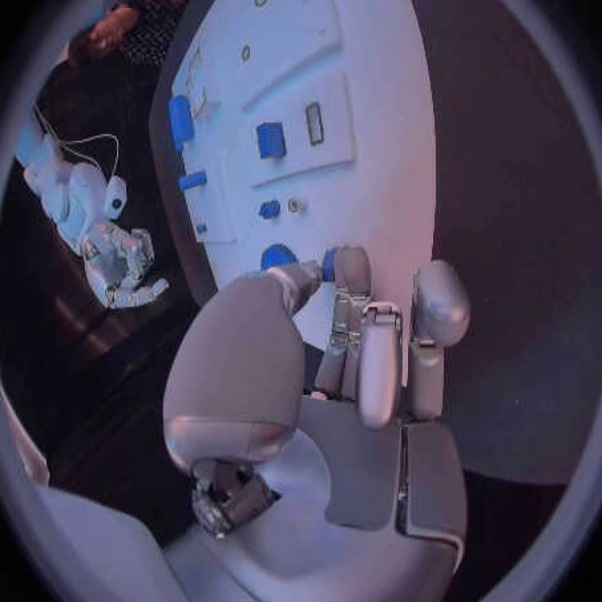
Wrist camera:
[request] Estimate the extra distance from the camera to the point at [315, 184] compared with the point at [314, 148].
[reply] 2.0 centimeters
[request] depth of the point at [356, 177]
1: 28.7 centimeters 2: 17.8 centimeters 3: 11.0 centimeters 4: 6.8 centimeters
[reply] 3
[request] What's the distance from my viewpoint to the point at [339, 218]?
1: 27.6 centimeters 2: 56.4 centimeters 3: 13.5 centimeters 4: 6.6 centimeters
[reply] 3
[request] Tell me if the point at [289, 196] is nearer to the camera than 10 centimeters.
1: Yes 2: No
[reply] 2
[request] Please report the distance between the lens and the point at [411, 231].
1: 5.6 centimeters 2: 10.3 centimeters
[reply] 2
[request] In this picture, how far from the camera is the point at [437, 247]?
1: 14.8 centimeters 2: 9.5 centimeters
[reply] 2
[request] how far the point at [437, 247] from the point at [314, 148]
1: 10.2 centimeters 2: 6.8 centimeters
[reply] 1
